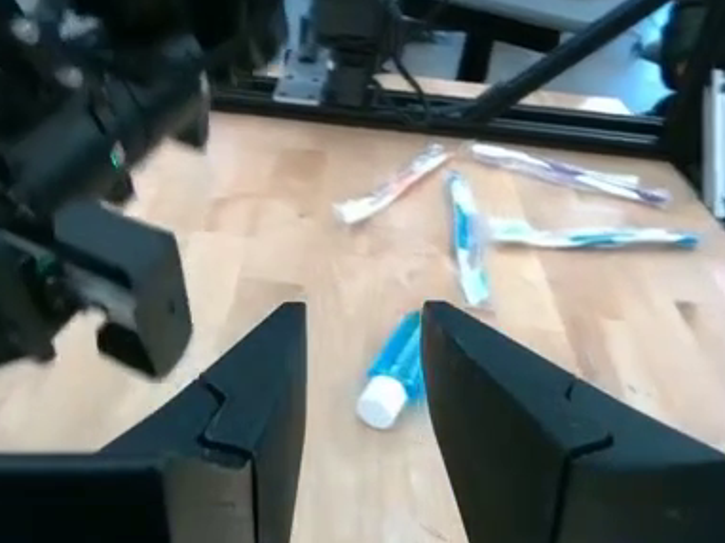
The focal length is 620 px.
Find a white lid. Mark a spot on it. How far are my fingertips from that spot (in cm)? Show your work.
Where the fingertips would meet: pixel (360, 322), depth ≈ 11.0 cm
White lid: pixel (384, 395), depth ≈ 34.8 cm
Ahead = object depth - fingertip depth = 34.8 - 11.0 = 23.8 cm
Right of the fingertips ≈ 3.6 cm
Down from the fingertips ≈ 8.3 cm
Total distance = √(ahead² + right² + down²) = √(23.8² + 3.6² + 8.3²) = 25.5 cm
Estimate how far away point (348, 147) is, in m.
0.639
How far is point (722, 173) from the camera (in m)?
0.585
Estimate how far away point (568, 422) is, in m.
0.064
